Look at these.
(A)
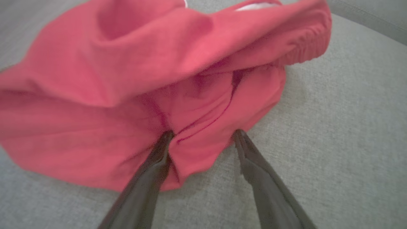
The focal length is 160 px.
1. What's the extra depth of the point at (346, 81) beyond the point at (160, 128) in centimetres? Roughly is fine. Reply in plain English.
Something like 4 cm.
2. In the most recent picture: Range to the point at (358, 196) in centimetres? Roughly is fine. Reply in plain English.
I'd say 10 cm.
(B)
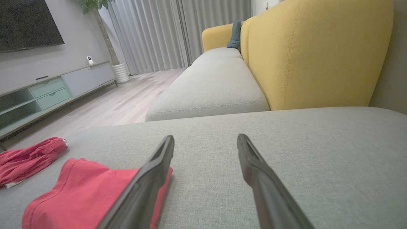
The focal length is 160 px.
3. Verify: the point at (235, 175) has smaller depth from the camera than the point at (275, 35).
yes
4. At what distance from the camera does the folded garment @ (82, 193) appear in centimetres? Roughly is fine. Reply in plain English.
Roughly 24 cm.
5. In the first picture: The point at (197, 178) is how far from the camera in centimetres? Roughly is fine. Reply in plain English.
The camera is 9 cm from the point at (197, 178).
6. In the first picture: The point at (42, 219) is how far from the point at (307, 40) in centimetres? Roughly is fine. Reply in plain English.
Around 18 cm.
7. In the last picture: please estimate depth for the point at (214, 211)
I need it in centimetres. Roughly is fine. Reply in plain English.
Maybe 22 cm.
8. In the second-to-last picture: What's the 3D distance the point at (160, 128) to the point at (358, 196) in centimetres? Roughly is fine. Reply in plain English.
roughly 14 cm
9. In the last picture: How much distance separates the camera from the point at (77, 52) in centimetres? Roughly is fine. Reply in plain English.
The depth is 264 cm.
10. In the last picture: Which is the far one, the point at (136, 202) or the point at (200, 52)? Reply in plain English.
The point at (200, 52) is deeper.
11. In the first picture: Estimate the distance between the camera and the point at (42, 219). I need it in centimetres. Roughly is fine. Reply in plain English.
8 cm from the camera.
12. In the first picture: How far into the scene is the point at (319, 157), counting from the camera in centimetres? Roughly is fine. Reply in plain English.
Somewhere near 11 cm.
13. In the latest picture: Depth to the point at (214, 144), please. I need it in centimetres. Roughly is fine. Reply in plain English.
Roughly 34 cm from the viewpoint.
